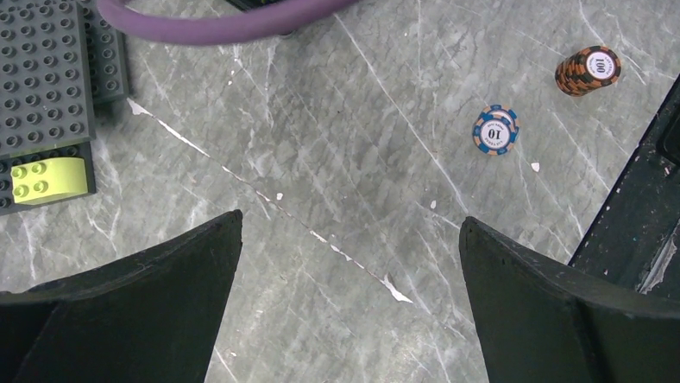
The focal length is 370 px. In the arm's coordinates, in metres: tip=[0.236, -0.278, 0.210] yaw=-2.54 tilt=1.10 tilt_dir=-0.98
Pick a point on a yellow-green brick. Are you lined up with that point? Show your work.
Yellow-green brick: at (49, 180)
Spot straight below the gripper: (351, 241)
Gap right in the picture ≈ -0.255 m
Gap up in the picture ≈ 0.045 m
Picture right, in the arm's axes = (cos(yaw), sin(yaw)) = (cos(-2.54), sin(-2.54)) = (-0.824, -0.566)
Picture up, in the arm's axes = (-sin(yaw), cos(yaw)) = (0.566, -0.824)
Move = gap right · picture right + gap up · picture up = -0.255 · (-0.824, -0.566) + 0.045 · (0.566, -0.824) = (0.236, 0.107) m
Target = tip + move = (0.236, -0.278) + (0.236, 0.107) = (0.472, -0.171) m
Distance to move = √(0.236² + 0.107²) = 0.259 m
Lined up (within 0.02 m)? 0.259 ≥ 0.02, so no
